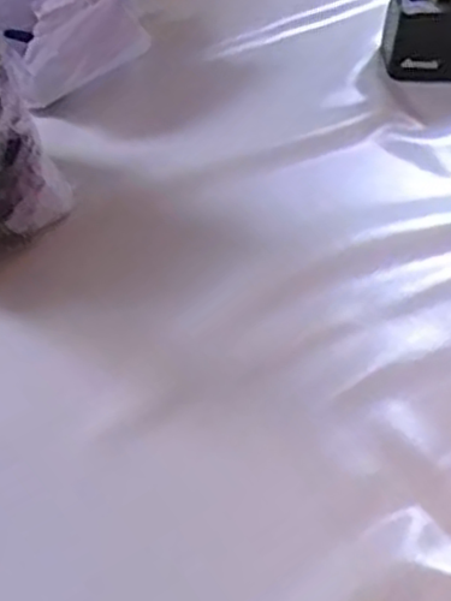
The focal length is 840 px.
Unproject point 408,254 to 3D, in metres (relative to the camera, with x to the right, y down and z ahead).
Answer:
(0.176, -0.045, 0.820)

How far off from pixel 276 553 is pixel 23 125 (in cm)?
41.6

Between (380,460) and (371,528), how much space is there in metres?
0.059

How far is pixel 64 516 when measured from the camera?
622 mm

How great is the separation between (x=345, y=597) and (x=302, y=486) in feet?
0.282

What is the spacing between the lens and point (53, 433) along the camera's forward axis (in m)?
0.654

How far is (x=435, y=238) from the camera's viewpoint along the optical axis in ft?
2.713

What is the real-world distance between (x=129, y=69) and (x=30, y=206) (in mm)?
254

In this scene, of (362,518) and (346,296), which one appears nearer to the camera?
(362,518)

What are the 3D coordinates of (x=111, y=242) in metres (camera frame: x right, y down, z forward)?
(-0.111, -0.057, 0.803)

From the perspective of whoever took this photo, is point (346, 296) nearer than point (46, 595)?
No

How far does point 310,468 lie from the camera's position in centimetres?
65.4

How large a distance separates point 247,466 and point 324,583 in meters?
0.102

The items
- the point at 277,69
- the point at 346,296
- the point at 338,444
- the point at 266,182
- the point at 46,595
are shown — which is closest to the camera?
the point at 46,595

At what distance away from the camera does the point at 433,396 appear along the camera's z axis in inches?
27.98

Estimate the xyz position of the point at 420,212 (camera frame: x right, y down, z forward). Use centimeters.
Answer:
(19.3, -8.8, 84.1)

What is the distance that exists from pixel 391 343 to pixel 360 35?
43.9cm

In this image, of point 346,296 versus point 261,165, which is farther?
point 261,165

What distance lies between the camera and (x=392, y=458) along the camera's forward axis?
2.183 feet

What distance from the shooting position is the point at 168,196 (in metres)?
0.841

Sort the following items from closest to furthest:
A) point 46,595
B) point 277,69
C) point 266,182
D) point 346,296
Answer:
point 46,595, point 346,296, point 266,182, point 277,69

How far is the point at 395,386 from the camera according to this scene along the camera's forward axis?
0.714 metres

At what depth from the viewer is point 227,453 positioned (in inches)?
25.91
